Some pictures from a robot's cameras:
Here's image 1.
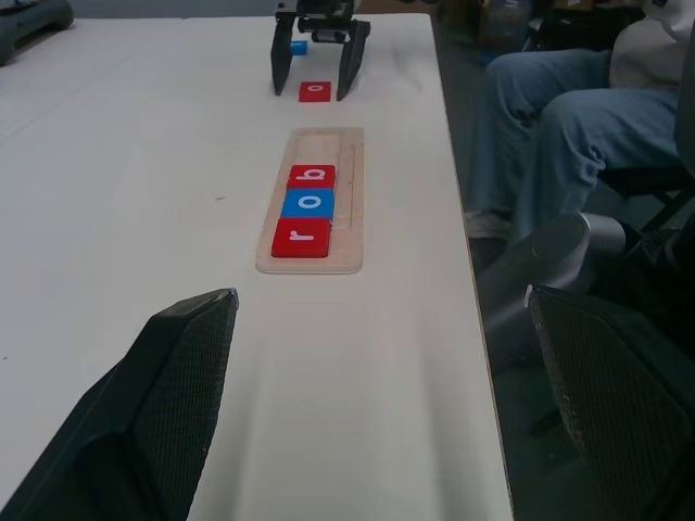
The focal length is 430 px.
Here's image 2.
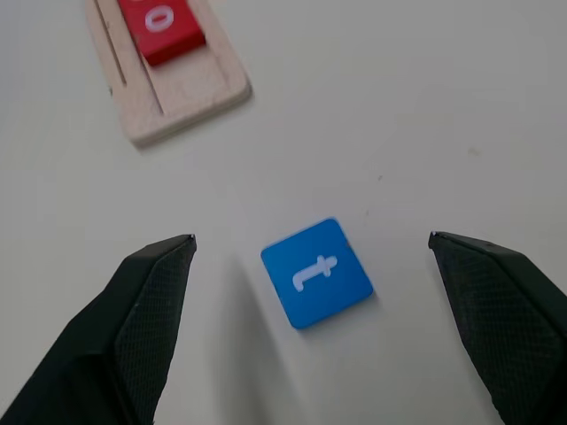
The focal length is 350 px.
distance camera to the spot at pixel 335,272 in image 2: 121 mm.
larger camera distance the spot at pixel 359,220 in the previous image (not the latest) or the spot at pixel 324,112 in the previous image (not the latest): The spot at pixel 324,112 in the previous image (not the latest).
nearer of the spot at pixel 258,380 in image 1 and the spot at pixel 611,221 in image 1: The spot at pixel 258,380 in image 1.
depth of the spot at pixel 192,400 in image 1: 75 mm.
